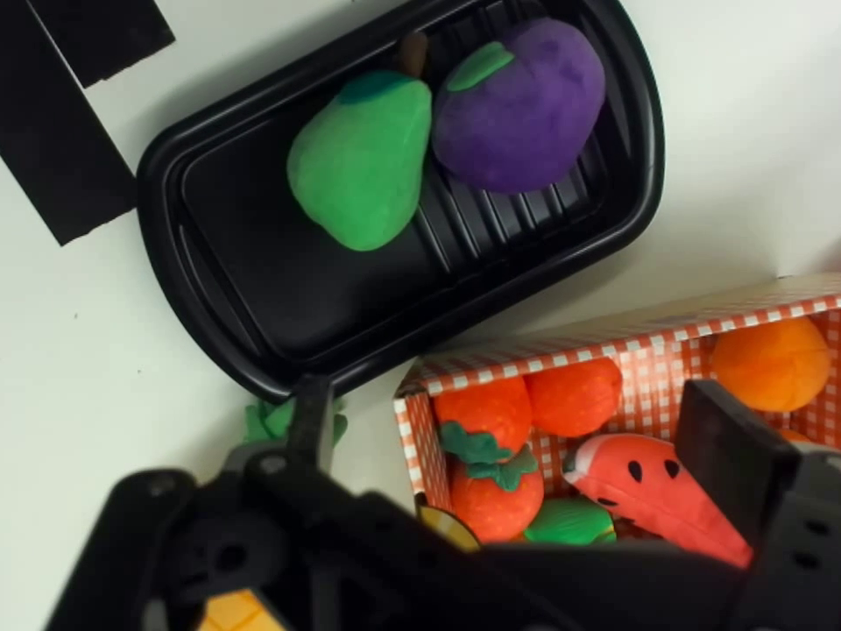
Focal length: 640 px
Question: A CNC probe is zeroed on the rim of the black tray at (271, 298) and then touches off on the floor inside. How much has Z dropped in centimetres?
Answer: 3cm.

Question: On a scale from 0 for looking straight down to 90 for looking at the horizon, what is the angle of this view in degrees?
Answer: 18 degrees.

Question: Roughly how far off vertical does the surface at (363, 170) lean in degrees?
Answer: 75 degrees.

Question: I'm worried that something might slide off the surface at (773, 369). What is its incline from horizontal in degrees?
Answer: 29 degrees.

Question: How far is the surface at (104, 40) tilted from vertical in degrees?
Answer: 89 degrees.

